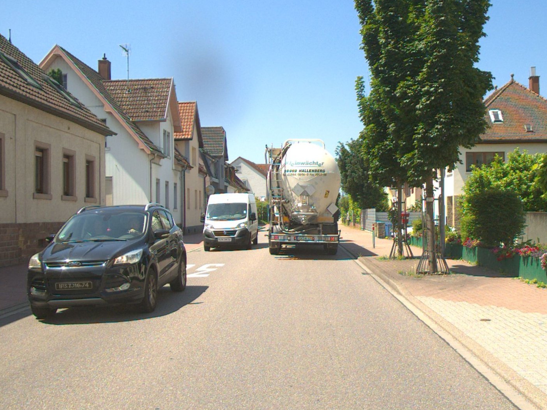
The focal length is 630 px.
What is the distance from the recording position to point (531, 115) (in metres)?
42.9

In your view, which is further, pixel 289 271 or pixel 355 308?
pixel 289 271

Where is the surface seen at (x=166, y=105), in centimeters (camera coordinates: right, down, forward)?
(-609, -541, 3658)

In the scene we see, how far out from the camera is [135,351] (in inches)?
280

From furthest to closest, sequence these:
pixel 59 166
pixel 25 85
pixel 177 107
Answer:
pixel 177 107
pixel 59 166
pixel 25 85

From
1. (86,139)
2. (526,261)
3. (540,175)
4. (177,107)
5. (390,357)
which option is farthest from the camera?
(177,107)

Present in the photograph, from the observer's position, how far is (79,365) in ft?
22.0

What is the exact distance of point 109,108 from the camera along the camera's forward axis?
33387 mm

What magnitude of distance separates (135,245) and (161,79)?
96.9 ft

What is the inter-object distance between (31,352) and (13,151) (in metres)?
12.1

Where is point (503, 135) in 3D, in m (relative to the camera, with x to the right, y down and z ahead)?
(15.46, -4.44, 41.46)

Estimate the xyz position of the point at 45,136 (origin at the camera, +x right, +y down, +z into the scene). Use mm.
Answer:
(-7169, -2062, 20471)

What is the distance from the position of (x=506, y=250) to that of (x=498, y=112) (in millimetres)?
31587

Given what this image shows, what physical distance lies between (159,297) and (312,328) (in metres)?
3.14

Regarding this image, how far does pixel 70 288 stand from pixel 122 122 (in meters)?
24.6

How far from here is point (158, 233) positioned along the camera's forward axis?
36.1 feet

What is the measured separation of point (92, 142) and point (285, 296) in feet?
51.4

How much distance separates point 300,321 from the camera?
8.81m

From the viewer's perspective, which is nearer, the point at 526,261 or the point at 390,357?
the point at 390,357

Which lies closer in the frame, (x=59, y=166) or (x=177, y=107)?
(x=59, y=166)

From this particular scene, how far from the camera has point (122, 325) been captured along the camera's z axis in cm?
899

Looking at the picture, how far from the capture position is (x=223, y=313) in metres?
9.49

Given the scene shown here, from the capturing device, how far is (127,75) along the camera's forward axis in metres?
37.6
